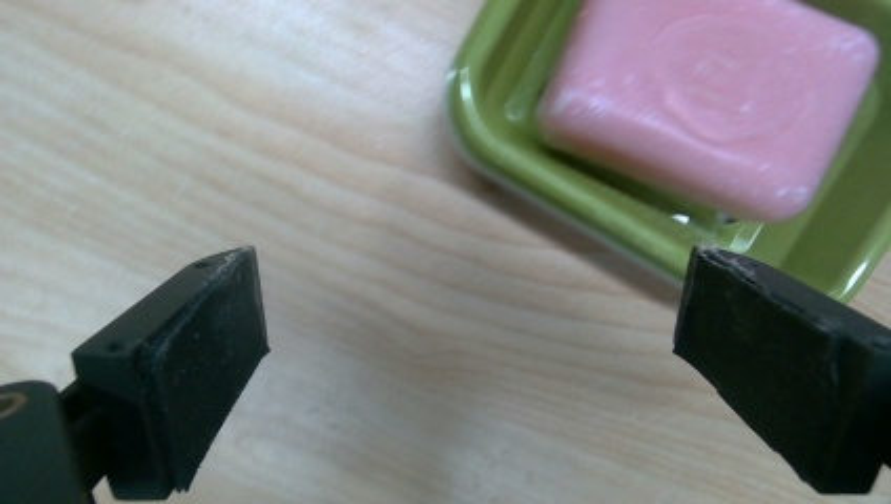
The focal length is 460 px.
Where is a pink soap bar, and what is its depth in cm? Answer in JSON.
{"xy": [702, 93], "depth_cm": 11.3}
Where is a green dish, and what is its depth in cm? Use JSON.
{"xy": [826, 246], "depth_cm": 13.5}
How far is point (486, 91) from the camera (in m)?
0.116
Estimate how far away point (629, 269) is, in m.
0.152
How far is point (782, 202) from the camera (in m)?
0.119
